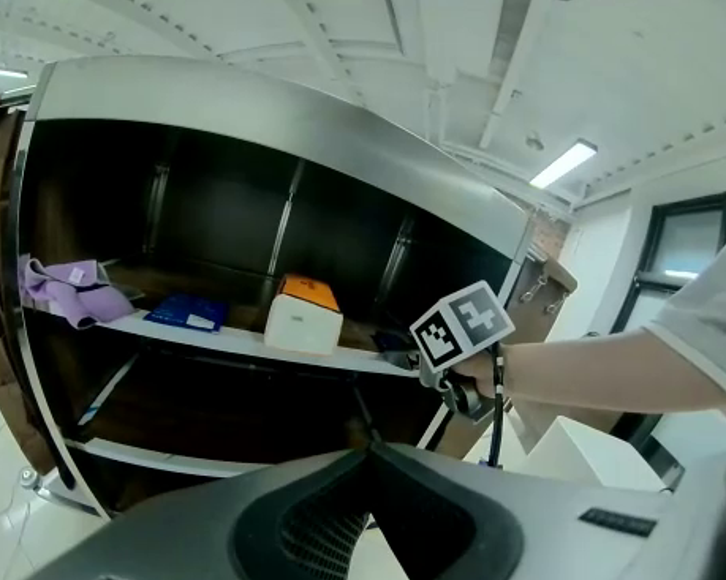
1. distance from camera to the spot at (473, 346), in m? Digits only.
0.218
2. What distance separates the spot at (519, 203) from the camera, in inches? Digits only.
127.2
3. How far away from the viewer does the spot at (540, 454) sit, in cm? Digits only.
85.8
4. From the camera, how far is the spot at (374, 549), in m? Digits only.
0.549
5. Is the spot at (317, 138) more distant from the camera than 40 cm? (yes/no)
No.
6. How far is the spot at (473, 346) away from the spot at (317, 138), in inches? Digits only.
10.5
